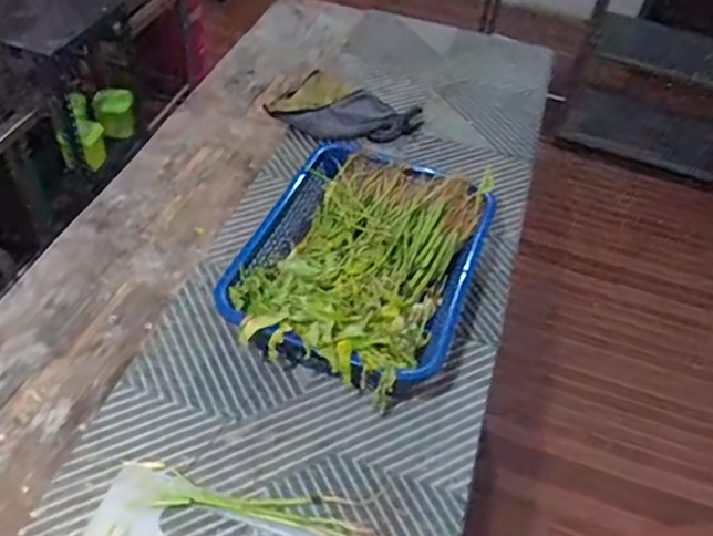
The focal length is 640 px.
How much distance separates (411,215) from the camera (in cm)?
83.2

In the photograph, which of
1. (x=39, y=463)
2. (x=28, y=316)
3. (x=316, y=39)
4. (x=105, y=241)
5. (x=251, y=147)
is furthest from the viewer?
(x=316, y=39)

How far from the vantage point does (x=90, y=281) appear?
0.824 m

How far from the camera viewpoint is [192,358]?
74.5 centimetres

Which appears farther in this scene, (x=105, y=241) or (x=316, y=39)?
(x=316, y=39)

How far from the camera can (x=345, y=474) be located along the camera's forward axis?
26.23 inches

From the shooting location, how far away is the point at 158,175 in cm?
96.5

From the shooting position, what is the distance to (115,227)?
2.883 feet

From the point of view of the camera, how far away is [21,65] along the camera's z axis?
1.399m

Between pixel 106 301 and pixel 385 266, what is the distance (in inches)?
13.80

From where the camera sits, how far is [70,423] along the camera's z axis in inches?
27.02

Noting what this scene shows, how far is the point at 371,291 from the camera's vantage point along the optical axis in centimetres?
76.6

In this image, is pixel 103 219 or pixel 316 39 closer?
pixel 103 219

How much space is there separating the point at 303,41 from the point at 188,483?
0.864 meters

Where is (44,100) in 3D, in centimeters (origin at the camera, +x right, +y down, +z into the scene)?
(-71.1, -38.2, 146.5)

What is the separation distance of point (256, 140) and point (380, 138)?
213 millimetres

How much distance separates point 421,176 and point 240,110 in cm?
40.0

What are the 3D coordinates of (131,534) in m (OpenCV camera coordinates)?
(-0.212, 0.251, 0.604)

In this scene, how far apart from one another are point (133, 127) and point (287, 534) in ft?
4.797

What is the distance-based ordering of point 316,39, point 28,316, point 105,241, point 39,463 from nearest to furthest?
point 39,463
point 28,316
point 105,241
point 316,39

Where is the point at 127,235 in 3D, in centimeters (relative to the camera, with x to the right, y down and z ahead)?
(-31.0, -4.4, 87.1)

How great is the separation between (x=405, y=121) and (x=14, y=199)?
983mm

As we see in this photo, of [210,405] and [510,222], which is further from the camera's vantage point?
[510,222]
